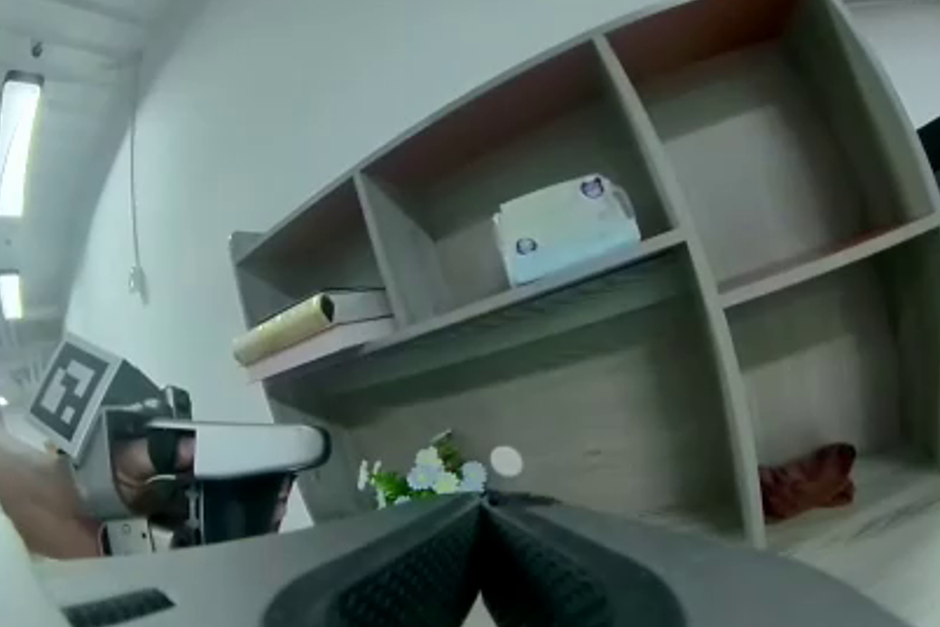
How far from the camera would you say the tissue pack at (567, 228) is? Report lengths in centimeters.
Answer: 34.7 cm
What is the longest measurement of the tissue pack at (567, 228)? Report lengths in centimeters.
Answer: 14.0 cm
